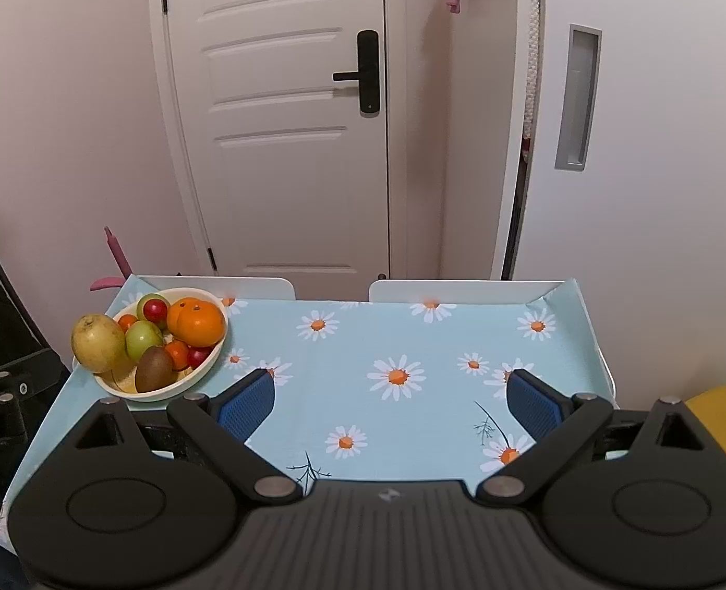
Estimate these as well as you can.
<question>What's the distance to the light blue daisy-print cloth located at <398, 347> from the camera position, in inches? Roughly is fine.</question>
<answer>approx. 19in</answer>
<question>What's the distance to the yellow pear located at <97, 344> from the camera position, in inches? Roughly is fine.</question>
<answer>approx. 15in</answer>
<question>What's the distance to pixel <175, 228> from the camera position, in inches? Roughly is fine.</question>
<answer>approx. 56in</answer>
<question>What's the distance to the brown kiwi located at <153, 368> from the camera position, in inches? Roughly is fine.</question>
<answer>approx. 16in</answer>
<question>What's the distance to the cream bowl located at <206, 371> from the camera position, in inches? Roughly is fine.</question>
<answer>approx. 17in</answer>
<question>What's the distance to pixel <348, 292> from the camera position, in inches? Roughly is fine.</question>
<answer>approx. 66in</answer>
